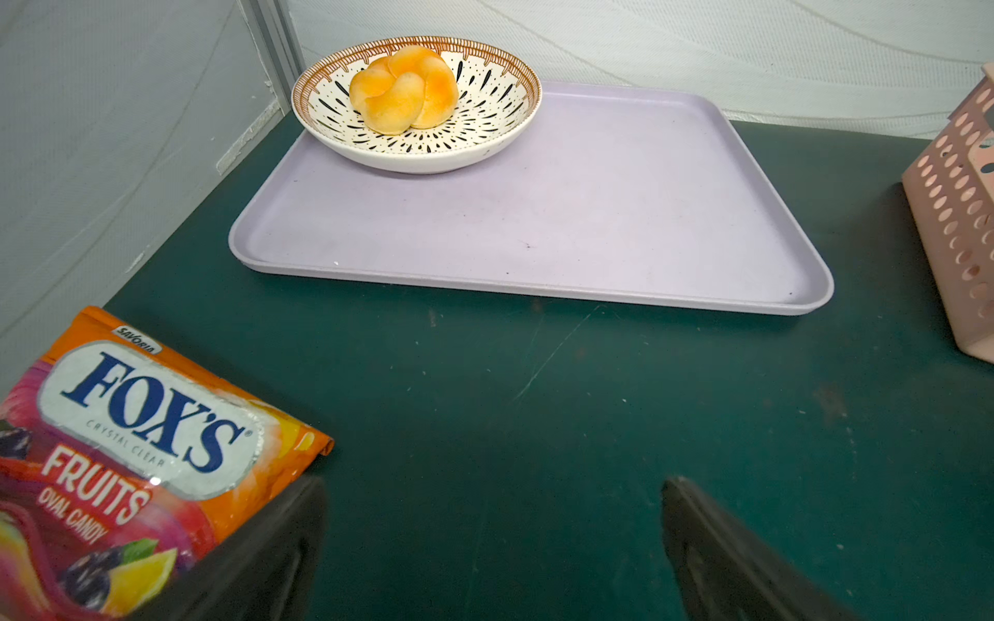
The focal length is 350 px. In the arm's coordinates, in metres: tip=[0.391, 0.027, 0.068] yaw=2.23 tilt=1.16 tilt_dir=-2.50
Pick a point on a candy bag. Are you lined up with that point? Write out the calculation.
Candy bag: at (146, 456)
Where the gripper would land if lowered vertically: (487, 534)
Gap right in the image ≈ -0.134 m
Gap up in the image ≈ 0.022 m
Image right, in the arm's axes = (cos(yaw), sin(yaw)) = (cos(2.23), sin(2.23)) = (-0.612, 0.790)
Image up, in the arm's axes = (-sin(yaw), cos(yaw)) = (-0.790, -0.612)
Move = gap right × image right + gap up × image up = -0.134 × (-0.612, 0.790) + 0.022 × (-0.790, -0.612) = (0.065, -0.119) m
Goal = tip + move = (0.391, 0.027) + (0.065, -0.119) = (0.456, -0.092) m
Distance to move = √(0.065² + (-0.119)²) = 0.136 m
Lined up (within 0.02 m)? 0.136 ≥ 0.02, so no
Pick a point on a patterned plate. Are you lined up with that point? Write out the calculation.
Patterned plate: at (498, 83)
Where the gripper would land if lowered vertically: (487, 534)
Gap right in the image ≈ 0.009 m
Gap up in the image ≈ 0.340 m
Image right, in the arm's axes = (cos(yaw), sin(yaw)) = (cos(2.23), sin(2.23)) = (-0.612, 0.790)
Image up, in the arm's axes = (-sin(yaw), cos(yaw)) = (-0.790, -0.612)
Move = gap right × image right + gap up × image up = 0.009 × (-0.612, 0.790) + 0.340 × (-0.790, -0.612) = (-0.274, -0.201) m
Goal = tip + move = (0.391, 0.027) + (-0.274, -0.201) = (0.117, -0.174) m
Distance to move = √((-0.274)² + (-0.201)²) = 0.340 m
Lined up (within 0.02 m)? 0.340 ≥ 0.02, so no
